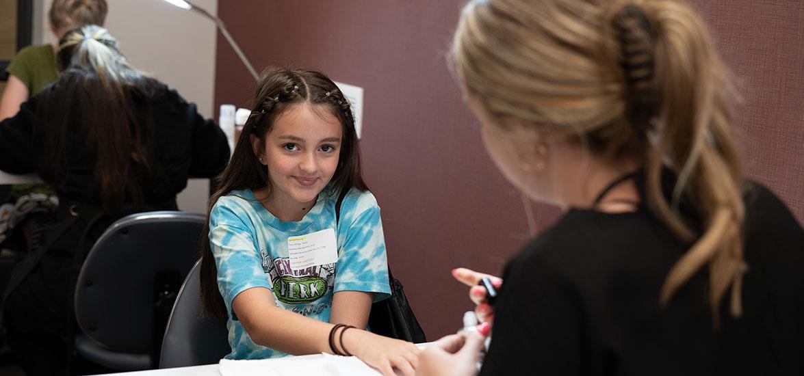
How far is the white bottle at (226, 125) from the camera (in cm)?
349.8
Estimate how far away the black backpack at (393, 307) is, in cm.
165.0
